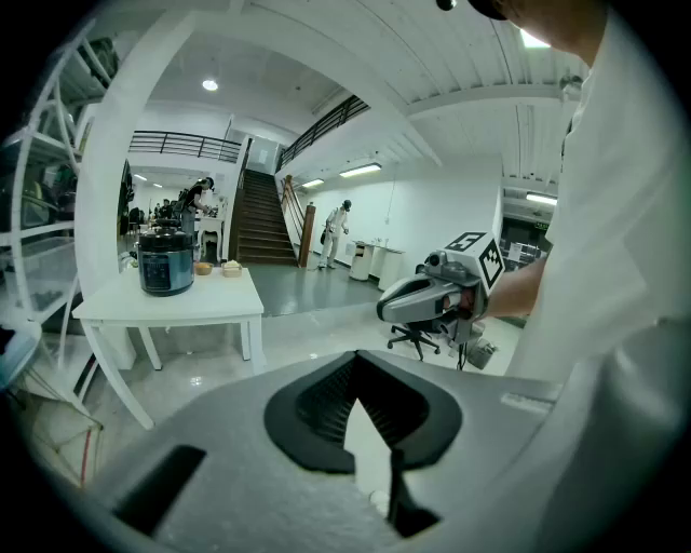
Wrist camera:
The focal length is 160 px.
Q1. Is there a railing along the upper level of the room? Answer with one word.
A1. Yes

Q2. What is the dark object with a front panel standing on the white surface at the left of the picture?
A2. It is an electric pressure cooker.

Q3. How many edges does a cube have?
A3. A cube has twelve edges.

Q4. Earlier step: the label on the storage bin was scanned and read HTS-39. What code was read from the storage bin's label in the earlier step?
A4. The storage bin's label read HTS-39.

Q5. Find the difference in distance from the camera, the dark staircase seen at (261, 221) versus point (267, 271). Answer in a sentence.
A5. From the camera, the dark staircase seen at (261, 221) is more distant than point (267, 271) by 101 centimetres.

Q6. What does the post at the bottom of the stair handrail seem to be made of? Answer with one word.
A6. Wood

